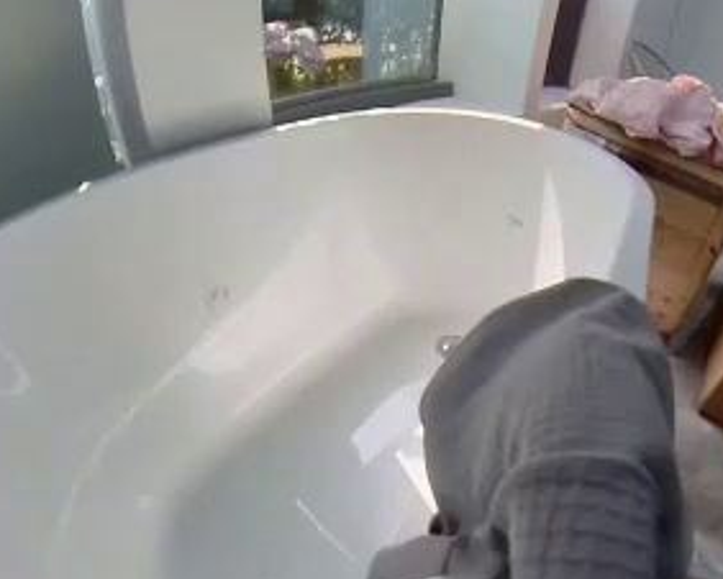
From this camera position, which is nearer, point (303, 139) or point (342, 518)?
point (342, 518)

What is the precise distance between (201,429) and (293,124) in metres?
0.497

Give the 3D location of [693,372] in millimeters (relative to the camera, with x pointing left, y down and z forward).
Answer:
(-836, 186, 726)

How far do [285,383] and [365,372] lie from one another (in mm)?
148

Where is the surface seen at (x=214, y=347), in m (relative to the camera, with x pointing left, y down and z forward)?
(0.239, 0.084, 0.666)

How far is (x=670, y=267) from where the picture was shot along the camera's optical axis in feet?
2.331

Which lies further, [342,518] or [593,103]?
[593,103]

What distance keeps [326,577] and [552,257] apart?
0.659m

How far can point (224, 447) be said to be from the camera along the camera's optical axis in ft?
2.185

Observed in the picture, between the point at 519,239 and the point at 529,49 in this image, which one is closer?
the point at 519,239

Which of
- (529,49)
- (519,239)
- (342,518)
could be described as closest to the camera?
(342,518)

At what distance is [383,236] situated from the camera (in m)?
0.822

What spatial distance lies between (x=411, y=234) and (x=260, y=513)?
0.583 metres

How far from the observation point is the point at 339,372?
774 mm

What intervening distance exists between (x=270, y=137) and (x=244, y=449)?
0.493 m

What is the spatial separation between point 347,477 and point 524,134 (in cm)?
69.5

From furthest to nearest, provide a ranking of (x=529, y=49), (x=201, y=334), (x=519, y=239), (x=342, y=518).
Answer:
(x=529, y=49) > (x=519, y=239) > (x=201, y=334) > (x=342, y=518)

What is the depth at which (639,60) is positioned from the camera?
4.955ft

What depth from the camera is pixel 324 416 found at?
0.707 meters

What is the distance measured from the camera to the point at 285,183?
677mm

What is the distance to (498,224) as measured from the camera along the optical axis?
0.762 m

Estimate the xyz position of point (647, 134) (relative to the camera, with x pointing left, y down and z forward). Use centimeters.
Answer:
(-53.5, -35.9, 64.2)

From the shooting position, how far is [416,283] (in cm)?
86.4
